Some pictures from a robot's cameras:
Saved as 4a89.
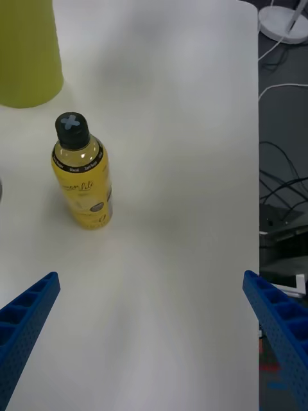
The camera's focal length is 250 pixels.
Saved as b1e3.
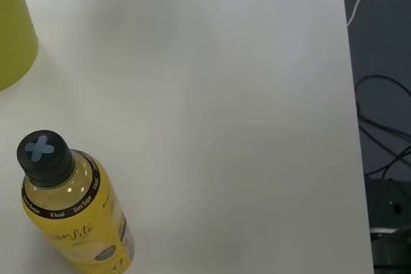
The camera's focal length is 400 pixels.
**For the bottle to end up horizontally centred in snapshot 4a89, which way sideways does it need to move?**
Right

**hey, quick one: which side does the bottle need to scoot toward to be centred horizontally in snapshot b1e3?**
Right

